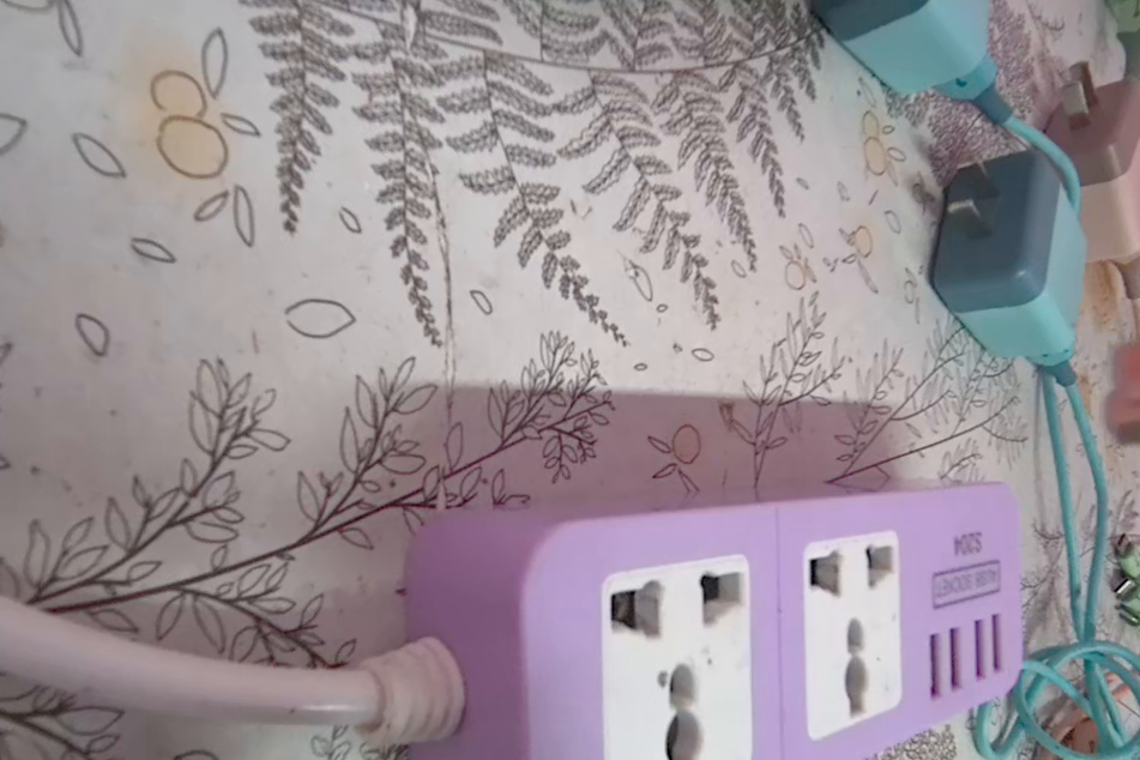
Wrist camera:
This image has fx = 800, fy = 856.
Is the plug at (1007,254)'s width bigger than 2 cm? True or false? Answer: True
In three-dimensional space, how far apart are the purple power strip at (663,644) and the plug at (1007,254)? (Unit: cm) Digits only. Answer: 17.1
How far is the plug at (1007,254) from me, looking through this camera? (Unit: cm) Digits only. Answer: 22.6
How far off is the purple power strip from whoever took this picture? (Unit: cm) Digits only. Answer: 12.3
